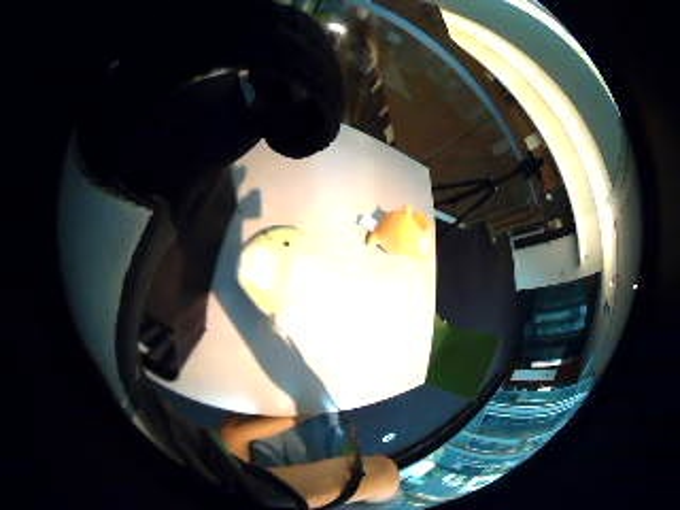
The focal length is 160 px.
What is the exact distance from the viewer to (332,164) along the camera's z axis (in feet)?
1.30

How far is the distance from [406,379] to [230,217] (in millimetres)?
630

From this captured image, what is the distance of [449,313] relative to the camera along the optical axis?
1520mm

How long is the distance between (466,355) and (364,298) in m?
0.86

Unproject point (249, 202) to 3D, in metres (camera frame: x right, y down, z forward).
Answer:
(-0.203, -0.091, 0.304)

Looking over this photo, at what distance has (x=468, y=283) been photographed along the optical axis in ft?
5.77

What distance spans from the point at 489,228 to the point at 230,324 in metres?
3.47

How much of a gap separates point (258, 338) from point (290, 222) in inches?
9.88

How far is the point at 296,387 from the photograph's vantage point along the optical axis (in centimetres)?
26.5

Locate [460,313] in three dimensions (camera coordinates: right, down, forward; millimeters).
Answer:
(1407, 836, 1601)

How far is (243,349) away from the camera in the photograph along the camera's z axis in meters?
0.25

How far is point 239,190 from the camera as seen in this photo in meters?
0.30

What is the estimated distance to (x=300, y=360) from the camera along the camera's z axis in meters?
0.28

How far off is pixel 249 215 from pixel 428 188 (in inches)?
23.21

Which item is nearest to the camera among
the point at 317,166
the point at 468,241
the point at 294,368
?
the point at 294,368

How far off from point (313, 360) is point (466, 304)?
86.51 inches

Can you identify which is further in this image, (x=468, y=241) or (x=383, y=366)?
(x=468, y=241)

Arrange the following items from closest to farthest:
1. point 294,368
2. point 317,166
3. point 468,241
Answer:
1. point 294,368
2. point 317,166
3. point 468,241

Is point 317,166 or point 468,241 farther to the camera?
point 468,241

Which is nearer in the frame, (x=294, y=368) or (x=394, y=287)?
(x=294, y=368)

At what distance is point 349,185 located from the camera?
40.5 cm

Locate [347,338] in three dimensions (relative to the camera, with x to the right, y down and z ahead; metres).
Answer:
(0.005, 0.213, 0.333)

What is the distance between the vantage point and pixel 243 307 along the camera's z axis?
0.876 ft
